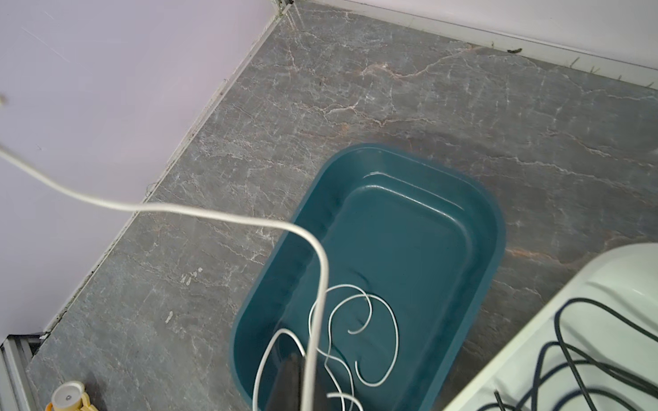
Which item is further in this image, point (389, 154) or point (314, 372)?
point (389, 154)

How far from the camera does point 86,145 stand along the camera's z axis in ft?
1.306

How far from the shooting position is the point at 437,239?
30.5 cm

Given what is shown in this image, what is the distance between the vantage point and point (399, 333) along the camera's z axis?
288 millimetres

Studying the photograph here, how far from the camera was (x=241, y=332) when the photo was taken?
0.276 m

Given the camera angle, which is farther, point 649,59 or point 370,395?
point 649,59

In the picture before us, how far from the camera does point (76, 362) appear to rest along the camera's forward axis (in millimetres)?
390

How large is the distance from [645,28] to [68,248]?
2.474ft

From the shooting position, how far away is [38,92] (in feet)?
1.091

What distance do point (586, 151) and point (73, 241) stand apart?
67.0 centimetres

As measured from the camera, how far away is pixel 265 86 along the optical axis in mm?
454

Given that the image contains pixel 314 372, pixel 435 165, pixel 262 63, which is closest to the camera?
pixel 314 372

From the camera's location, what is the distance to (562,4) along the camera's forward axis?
32.8cm

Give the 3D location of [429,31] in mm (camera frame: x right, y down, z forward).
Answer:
(128, -212, 405)

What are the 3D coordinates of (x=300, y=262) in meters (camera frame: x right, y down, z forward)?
(-0.032, 0.058, 0.324)

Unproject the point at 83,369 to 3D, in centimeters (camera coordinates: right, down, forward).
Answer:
(-34.2, 21.4, 38.2)

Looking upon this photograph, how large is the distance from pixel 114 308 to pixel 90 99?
278mm

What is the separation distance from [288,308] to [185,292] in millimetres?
153

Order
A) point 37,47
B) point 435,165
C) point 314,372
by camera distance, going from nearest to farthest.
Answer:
point 314,372 → point 435,165 → point 37,47

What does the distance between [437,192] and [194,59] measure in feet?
1.407

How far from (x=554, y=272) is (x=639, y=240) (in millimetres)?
64

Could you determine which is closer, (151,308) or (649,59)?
(649,59)

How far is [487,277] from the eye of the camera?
0.228 metres
